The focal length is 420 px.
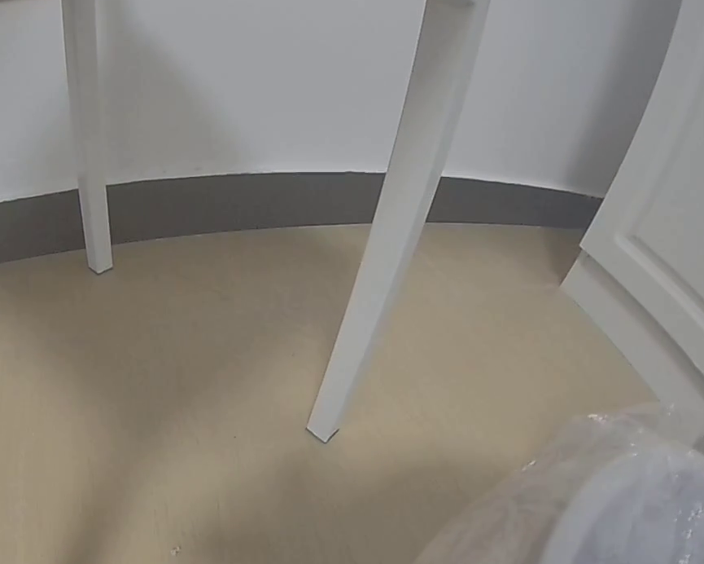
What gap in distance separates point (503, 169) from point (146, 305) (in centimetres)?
72.0

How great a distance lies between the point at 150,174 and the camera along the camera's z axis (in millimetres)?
542

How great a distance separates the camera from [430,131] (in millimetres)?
237

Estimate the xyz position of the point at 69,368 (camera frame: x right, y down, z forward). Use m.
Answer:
(-0.288, 0.079, 0.361)

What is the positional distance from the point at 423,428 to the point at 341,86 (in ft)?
1.547

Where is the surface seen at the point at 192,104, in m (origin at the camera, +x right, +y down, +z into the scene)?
(-0.190, -0.241, 0.525)

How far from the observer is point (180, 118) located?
526 millimetres

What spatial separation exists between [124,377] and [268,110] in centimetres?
41.1

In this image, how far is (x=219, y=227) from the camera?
639 mm

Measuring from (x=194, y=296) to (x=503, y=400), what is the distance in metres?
0.400

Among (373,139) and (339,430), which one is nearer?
(339,430)

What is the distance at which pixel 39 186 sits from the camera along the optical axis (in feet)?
1.507

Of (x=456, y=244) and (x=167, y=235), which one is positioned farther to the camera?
(x=456, y=244)

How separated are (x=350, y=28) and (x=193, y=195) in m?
0.318

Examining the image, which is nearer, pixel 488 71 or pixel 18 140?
pixel 18 140

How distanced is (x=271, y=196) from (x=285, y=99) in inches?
5.72

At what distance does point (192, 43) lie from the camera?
0.482m

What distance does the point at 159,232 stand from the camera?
0.588 meters

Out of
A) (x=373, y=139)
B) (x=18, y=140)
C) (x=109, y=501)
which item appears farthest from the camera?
(x=373, y=139)

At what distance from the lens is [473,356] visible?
1.840ft

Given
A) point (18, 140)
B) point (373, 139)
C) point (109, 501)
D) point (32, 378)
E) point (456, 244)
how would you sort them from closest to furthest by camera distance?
point (109, 501), point (32, 378), point (18, 140), point (373, 139), point (456, 244)

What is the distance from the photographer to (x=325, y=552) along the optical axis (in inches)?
11.63

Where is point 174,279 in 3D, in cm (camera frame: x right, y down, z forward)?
(-22.8, -1.0, 52.4)
